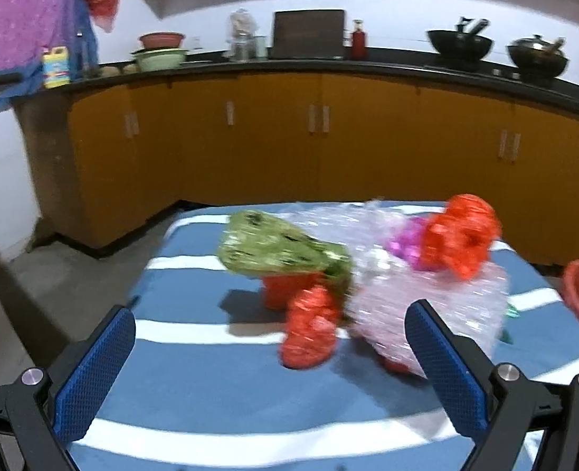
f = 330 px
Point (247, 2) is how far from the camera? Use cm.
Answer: 155.9cm
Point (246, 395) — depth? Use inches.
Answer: 9.8in
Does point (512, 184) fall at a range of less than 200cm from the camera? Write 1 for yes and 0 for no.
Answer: 1
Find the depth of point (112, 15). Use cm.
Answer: 138.8cm
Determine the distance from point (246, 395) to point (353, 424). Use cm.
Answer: 9.0cm
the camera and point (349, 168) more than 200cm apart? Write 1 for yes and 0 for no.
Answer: 0
